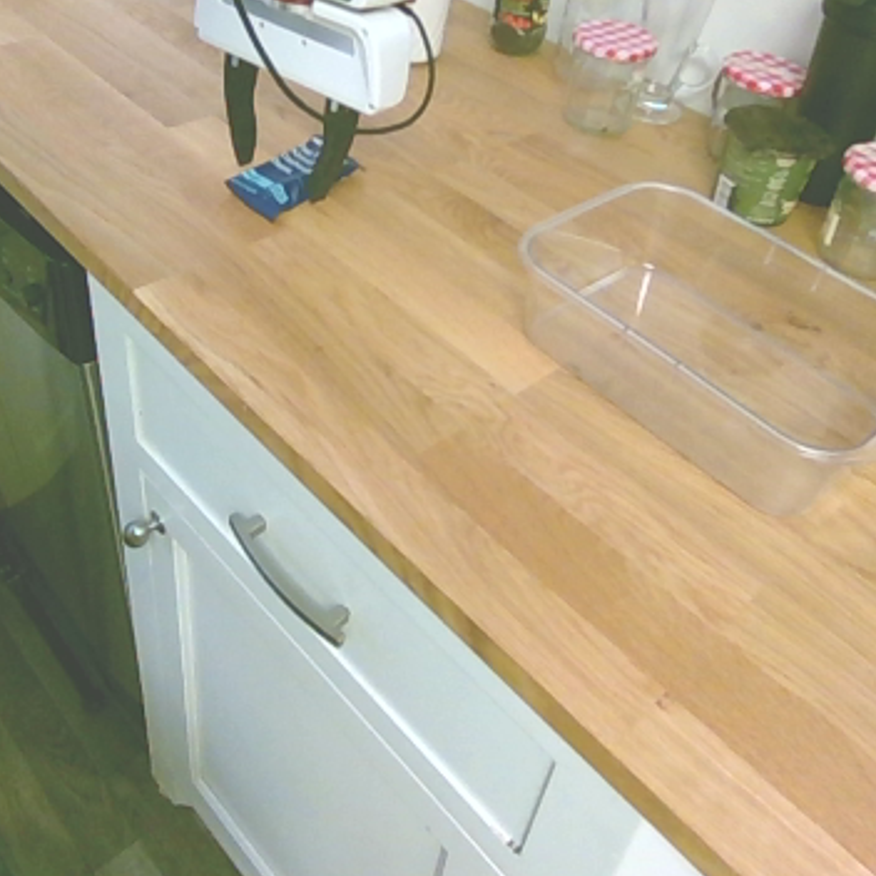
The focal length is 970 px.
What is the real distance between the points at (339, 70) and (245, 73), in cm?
11.1
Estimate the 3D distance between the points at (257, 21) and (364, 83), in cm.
11.4
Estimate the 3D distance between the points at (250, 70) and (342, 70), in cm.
10.9
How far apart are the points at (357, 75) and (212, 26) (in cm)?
15.4
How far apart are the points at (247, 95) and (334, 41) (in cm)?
11.9
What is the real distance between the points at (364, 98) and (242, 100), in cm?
14.1
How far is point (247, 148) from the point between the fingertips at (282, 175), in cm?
4.1
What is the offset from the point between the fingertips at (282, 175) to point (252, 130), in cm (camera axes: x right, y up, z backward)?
-2.6, 3.9, -0.4
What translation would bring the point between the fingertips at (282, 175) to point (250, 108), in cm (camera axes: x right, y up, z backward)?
-2.6, 5.6, 1.1
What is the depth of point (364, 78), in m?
0.723
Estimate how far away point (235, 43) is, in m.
0.791
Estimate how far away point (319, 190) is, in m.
0.805
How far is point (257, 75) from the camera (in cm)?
81.5
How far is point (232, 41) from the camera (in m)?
0.792
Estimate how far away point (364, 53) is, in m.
0.711
